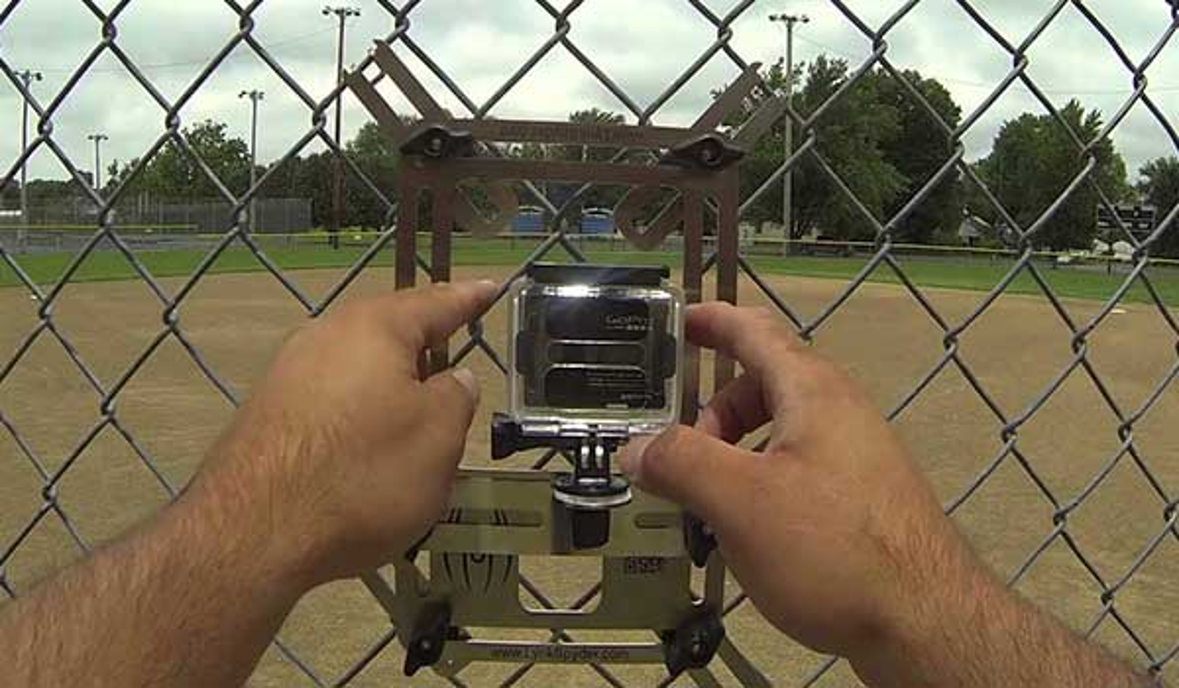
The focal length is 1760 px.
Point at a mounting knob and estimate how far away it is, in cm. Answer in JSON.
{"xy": [706, 154], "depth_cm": 77.7}
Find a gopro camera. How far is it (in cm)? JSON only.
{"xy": [590, 376], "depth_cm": 73.8}
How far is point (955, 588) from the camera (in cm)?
71.9
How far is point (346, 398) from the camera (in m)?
0.688
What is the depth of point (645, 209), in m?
0.816
